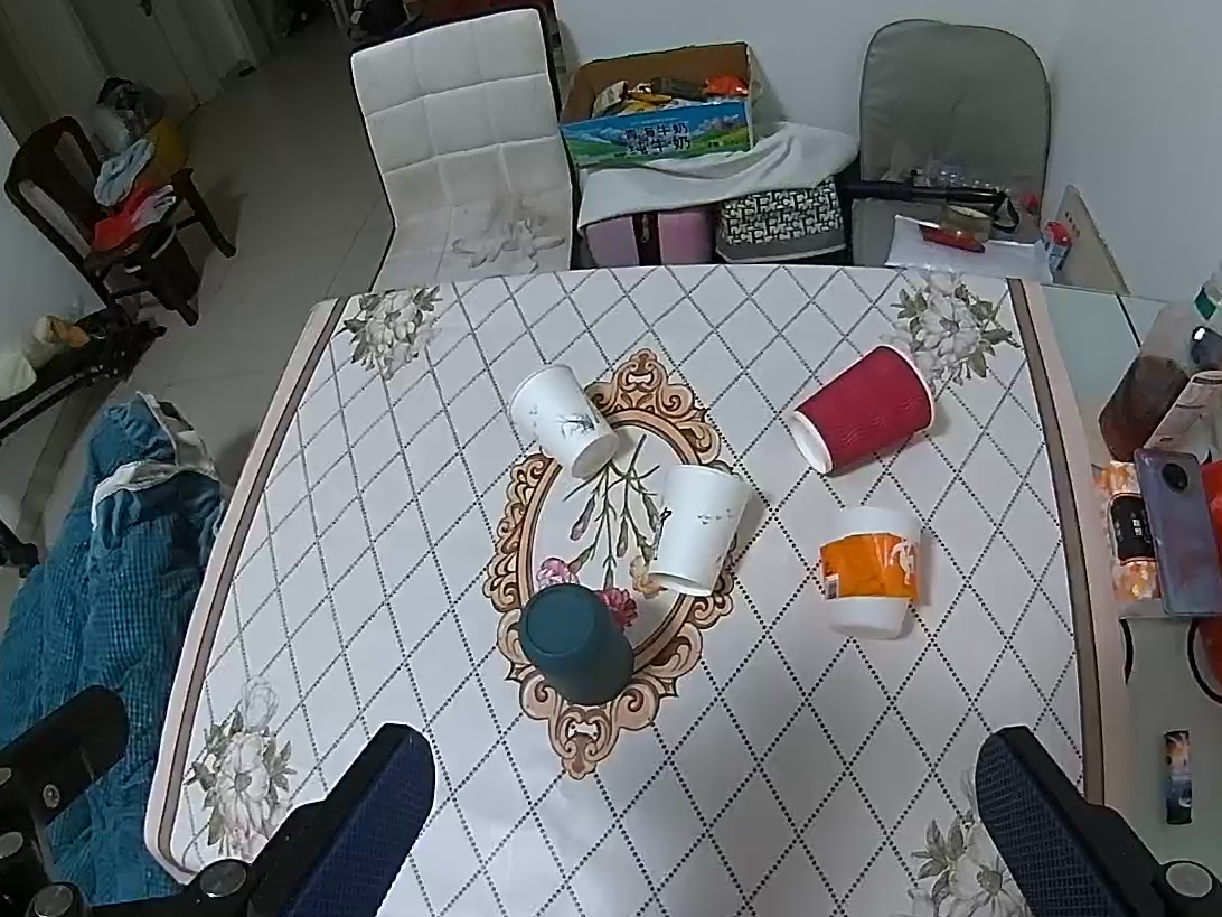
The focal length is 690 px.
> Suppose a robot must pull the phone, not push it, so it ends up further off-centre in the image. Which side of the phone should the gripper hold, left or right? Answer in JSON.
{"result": "right"}
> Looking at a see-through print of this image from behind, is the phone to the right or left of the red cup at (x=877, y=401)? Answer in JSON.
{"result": "left"}
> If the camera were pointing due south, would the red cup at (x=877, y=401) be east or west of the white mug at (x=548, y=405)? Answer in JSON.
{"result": "west"}
